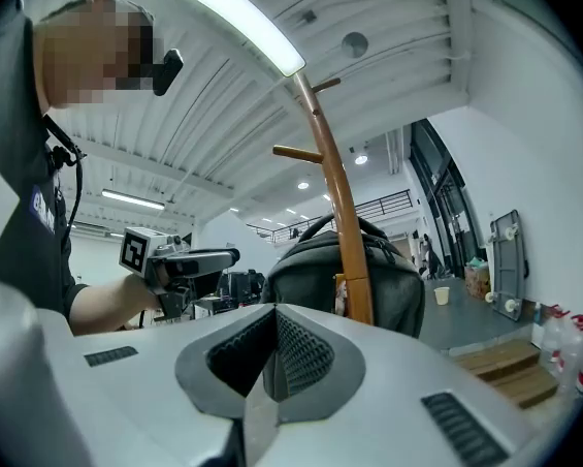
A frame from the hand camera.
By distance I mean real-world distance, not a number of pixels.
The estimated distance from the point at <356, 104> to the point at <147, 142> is 2.57 m.
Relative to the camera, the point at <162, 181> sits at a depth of 2.12 m.
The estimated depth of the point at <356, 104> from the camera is 1.41 m.
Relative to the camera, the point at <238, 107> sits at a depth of 1.32 m.
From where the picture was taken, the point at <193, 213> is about 3.50 m away.
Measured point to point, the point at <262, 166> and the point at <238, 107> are 1.07 m apart.
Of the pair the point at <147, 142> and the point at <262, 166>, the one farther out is the point at <262, 166>.
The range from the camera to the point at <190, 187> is 2.46 m.
